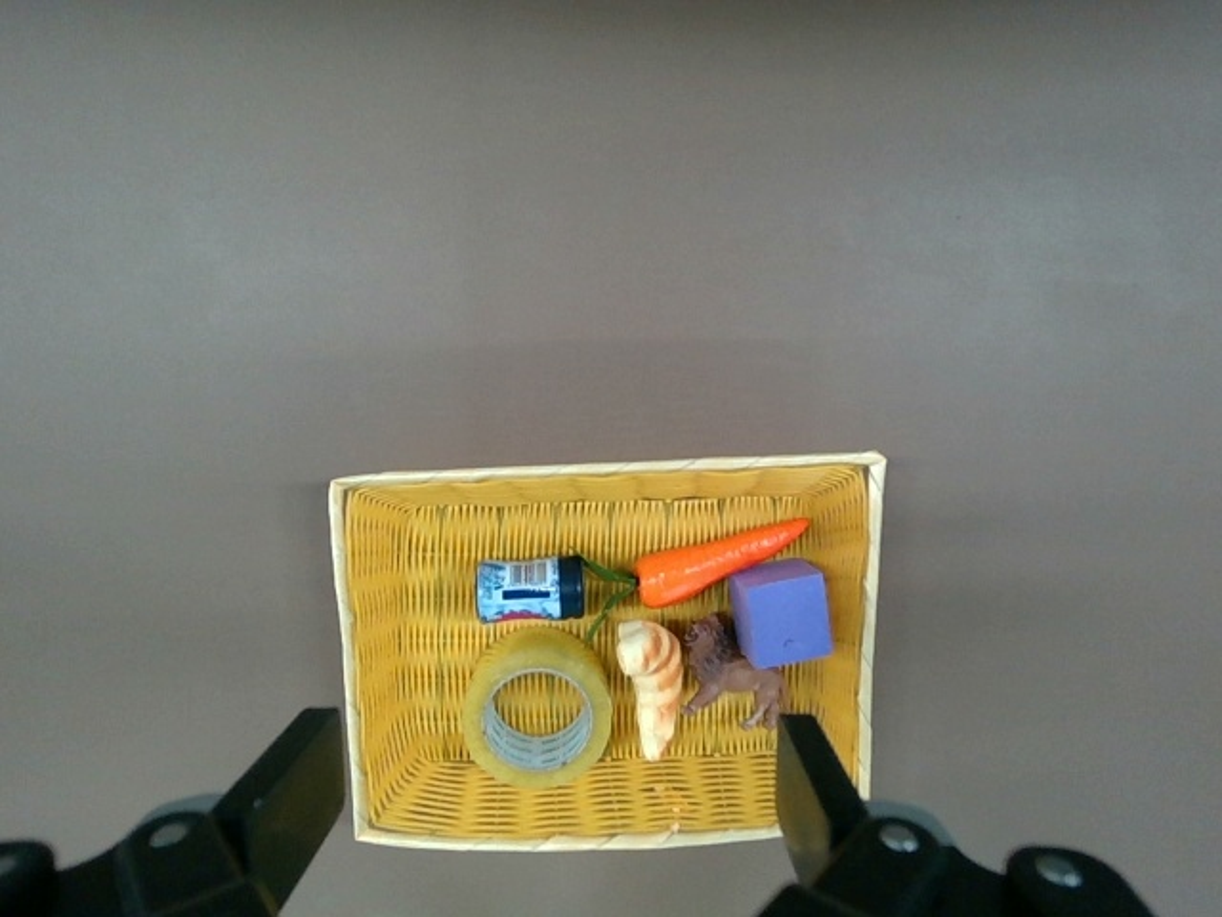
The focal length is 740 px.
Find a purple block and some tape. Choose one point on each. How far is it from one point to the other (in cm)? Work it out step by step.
Purple block: at (778, 600), depth ≈ 53.3 cm
Tape: at (537, 763), depth ≈ 56.1 cm
Offset across the image ≈ 21.9 cm
Depth offset = 56.1 - 53.3 = 2.8 cm
Distance = sqrt(offset across the image^2 + depth offset^2) = sqrt(21.9^2 + 2.8^2) = 22.1 cm
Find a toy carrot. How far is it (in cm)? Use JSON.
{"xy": [673, 574], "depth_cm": 55.6}
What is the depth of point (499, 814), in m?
0.567
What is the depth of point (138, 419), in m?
0.557
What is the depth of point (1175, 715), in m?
0.627
